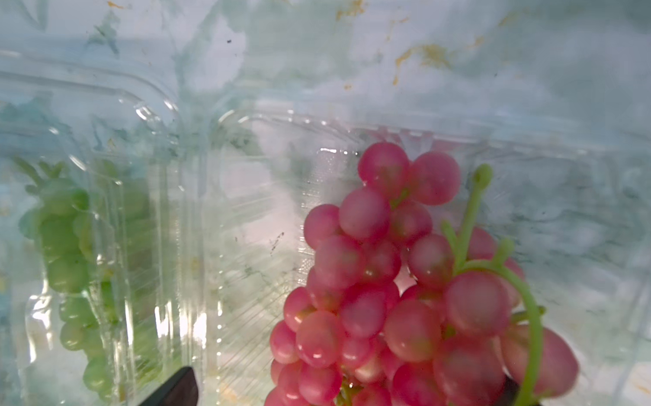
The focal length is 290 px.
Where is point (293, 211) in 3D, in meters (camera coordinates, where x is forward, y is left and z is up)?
(0.151, 0.016, -0.004)

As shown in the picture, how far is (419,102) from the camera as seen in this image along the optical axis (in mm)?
126

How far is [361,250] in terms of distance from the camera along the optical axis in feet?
0.336

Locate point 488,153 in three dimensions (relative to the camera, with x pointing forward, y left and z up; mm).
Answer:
(121, -68, 19)

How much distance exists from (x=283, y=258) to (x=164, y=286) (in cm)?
8.9

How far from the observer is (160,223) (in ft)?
0.585

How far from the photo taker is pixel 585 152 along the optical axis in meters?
0.111

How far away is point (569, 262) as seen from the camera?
117mm

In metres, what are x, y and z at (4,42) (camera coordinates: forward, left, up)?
(0.194, 0.206, 0.095)

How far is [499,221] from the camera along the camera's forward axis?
0.123m

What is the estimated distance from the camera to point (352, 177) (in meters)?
0.139

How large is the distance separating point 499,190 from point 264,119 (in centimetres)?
11.2

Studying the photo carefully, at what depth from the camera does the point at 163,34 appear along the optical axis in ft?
0.519

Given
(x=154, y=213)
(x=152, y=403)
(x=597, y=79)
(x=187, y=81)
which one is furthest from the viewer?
(x=154, y=213)

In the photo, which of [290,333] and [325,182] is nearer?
[290,333]

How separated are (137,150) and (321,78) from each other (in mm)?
119

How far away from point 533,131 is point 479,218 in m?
0.038

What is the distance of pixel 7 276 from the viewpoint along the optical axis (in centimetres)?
23.3

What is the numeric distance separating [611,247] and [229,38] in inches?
7.45

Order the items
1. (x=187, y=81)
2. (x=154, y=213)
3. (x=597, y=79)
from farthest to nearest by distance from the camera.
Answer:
1. (x=154, y=213)
2. (x=187, y=81)
3. (x=597, y=79)

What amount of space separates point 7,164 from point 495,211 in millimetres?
314

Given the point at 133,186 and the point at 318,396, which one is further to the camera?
the point at 133,186

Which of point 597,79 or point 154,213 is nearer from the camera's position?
point 597,79
